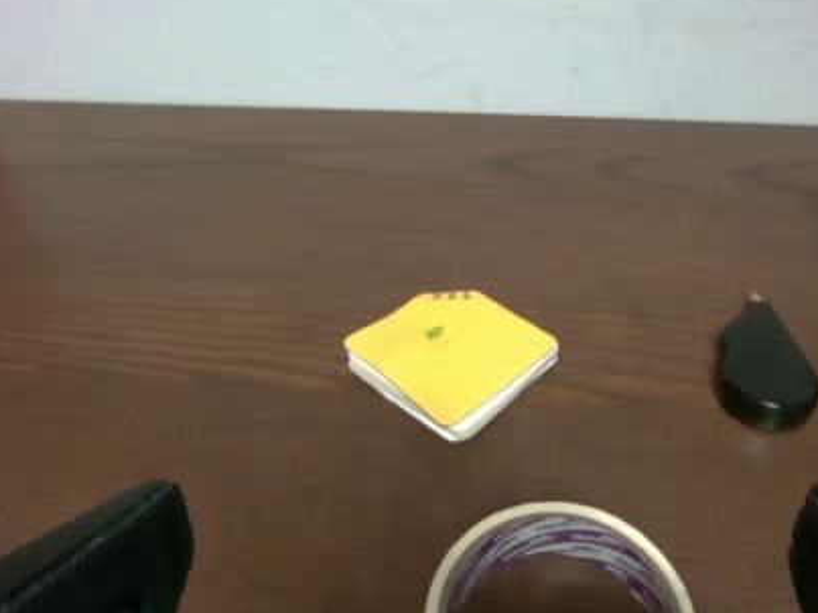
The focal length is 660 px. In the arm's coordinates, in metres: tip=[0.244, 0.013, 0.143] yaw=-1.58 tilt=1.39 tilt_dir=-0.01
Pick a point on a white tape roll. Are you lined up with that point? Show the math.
White tape roll: pixel (536, 528)
Going straight down, the gripper lands: below the image
Gap right in the image ≈ 0.022 m
Gap up in the image ≈ 0.091 m
Image right, in the arm's axes = (cos(yaw), sin(yaw)) = (cos(-1.58), sin(-1.58)) = (-0.009, -1.000)
Image up, in the arm's axes = (-sin(yaw), cos(yaw)) = (1.000, -0.009)
Move = gap right × image right + gap up × image up = 0.022 × (-0.009, -1.000) + 0.091 × (1.000, -0.009) = (0.091, -0.023) m
New position = tip + move = (0.244, 0.013) + (0.091, -0.023) = (0.335, -0.010) m
Distance to move = √(0.091² + (-0.023)²) = 0.094 m
Lined up (within 0.02 m)? 0.094 ≥ 0.02, so no
